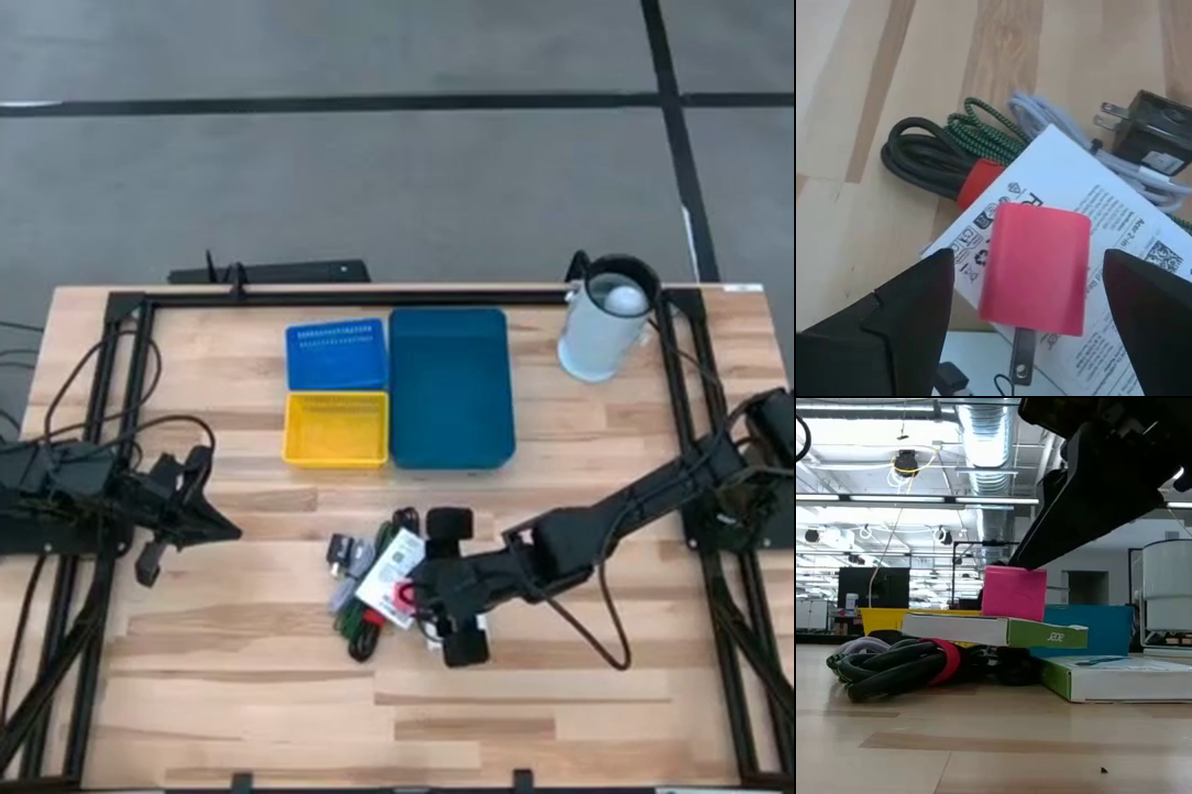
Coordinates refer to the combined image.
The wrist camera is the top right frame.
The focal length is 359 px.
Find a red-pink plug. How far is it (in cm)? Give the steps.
Position in the image: (1033, 270)
Edge pixels: (982, 291), (1083, 299)
Span in the image = sqrt((1083 - 982)^2 + (299 - 291)^2) = 101 px
True span ≈ 3.1 cm
Depth = focal length * true span / span in the image = 359 * 3.1 / 101 = 11.0 cm
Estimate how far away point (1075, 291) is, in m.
0.11
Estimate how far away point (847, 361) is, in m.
0.05
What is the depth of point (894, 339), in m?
0.06
